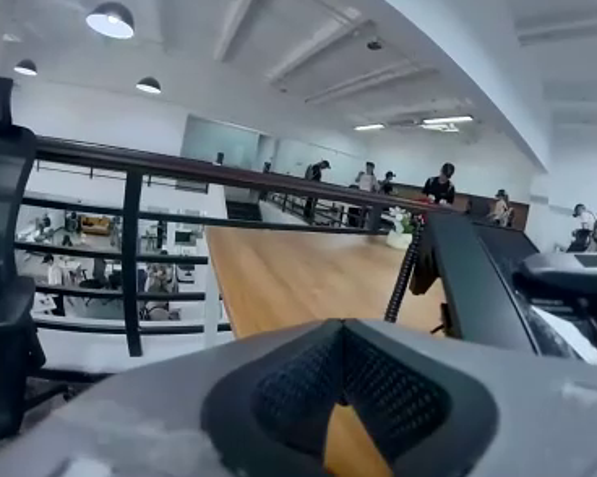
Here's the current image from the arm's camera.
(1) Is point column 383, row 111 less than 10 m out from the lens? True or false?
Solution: True.
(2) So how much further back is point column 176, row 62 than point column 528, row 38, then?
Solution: 3.26 m.
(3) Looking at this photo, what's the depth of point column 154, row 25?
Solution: 3.65 m.
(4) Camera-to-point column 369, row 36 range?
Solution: 3.07 m.
